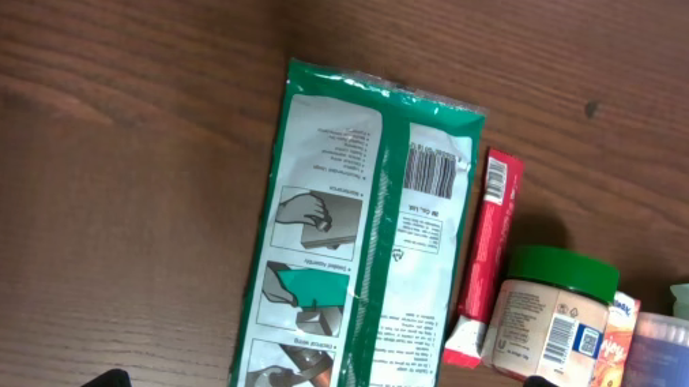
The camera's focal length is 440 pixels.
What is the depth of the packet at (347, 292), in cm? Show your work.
Actual size ≈ 13.2 cm
Opposite edges: (250, 273), (448, 312)
Size in pixels = sqrt((448 - 250)^2 + (312 - 273)^2) = 202 px
Depth = focal length * actual size / size in pixels = 440 * 13.2 / 202 = 28.8 cm
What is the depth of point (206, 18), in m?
0.279
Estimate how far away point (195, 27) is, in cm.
27.7
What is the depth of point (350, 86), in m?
0.287
